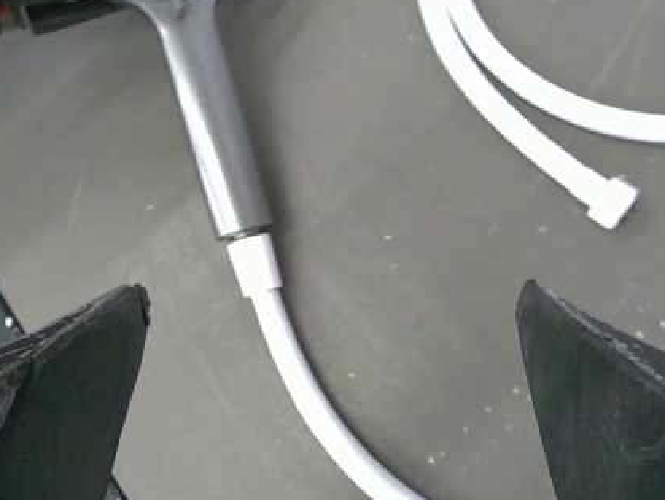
the handle seen at (213,131) depth along approach from the jaw tips - 16 centimetres
required lateral move for the handle seen at (213,131) - left
the hose seen at (341,443) approach depth from fingertips - 3 centimetres
